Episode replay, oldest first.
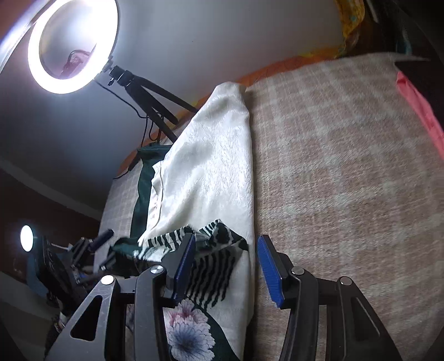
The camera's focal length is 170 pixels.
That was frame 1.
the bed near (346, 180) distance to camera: 100 millimetres
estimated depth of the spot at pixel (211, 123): 242 millimetres
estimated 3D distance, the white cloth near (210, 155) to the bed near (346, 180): 151 millimetres
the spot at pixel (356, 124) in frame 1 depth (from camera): 107 millimetres
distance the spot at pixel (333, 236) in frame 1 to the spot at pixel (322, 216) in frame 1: 16 millimetres
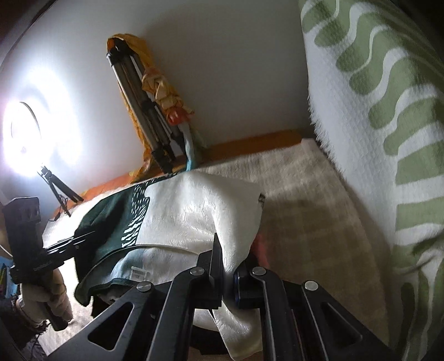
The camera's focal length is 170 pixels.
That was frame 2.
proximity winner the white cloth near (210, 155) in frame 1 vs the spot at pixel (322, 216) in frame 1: the spot at pixel (322, 216) in frame 1
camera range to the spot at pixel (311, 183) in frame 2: 209 millimetres
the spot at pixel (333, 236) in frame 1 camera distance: 93 millimetres
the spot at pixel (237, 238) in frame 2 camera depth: 100 millimetres
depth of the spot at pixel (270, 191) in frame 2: 233 millimetres
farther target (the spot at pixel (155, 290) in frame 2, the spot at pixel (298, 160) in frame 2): the spot at pixel (298, 160) in frame 2
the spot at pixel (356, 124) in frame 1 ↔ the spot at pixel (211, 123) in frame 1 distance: 192 millimetres
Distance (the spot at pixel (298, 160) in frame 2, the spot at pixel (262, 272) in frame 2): 204 millimetres
